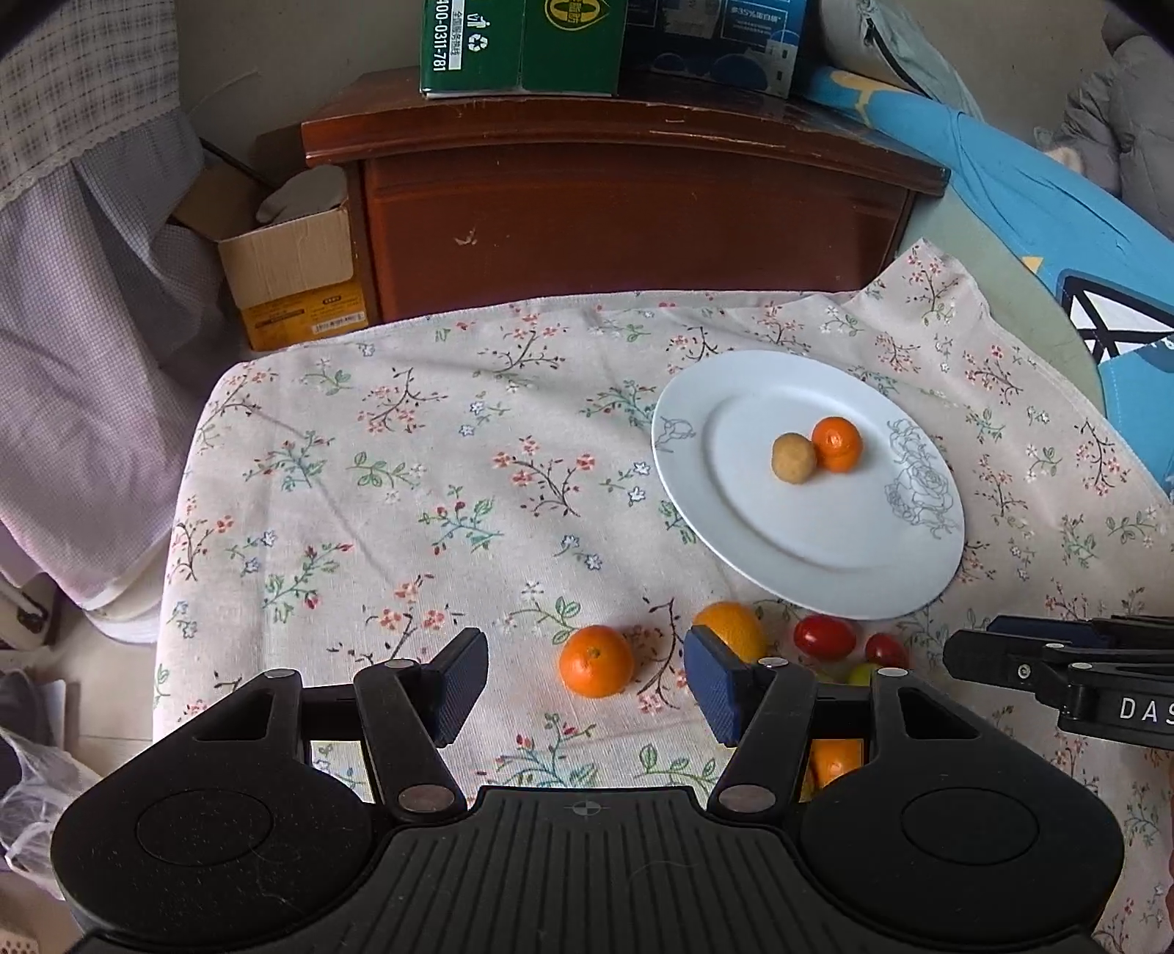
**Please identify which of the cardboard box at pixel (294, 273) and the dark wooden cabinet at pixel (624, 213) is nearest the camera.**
That would be the dark wooden cabinet.

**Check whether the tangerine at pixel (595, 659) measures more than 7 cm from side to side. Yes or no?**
No.

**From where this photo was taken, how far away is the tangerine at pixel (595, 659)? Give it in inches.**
Roughly 8.1 in from the viewpoint.

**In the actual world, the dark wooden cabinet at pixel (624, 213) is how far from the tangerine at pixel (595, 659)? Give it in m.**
Approximately 0.290 m.

